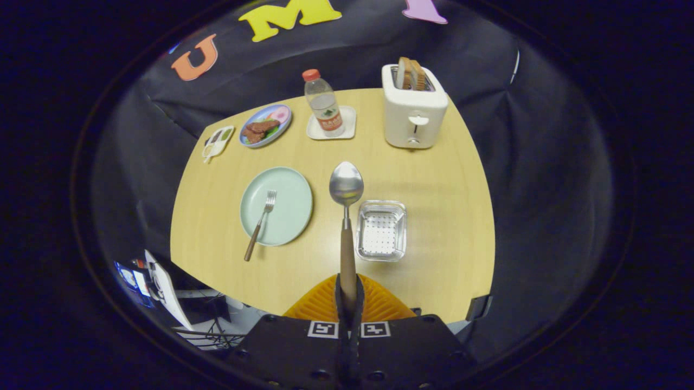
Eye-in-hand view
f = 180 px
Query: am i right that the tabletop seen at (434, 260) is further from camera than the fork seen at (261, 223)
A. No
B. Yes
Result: A
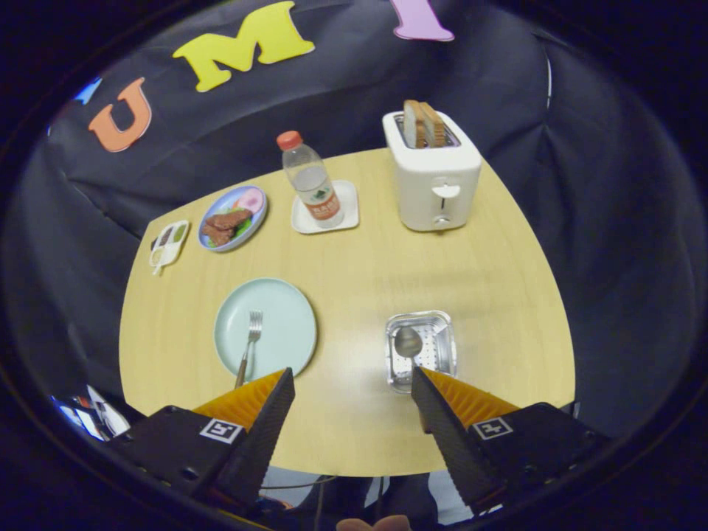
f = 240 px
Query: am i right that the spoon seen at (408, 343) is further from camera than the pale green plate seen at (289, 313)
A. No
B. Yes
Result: A
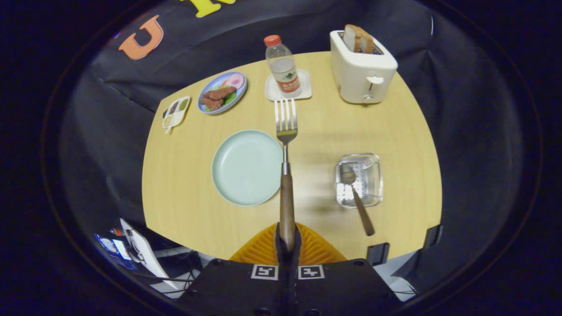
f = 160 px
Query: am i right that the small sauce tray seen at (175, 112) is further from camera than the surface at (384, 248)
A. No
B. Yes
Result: B
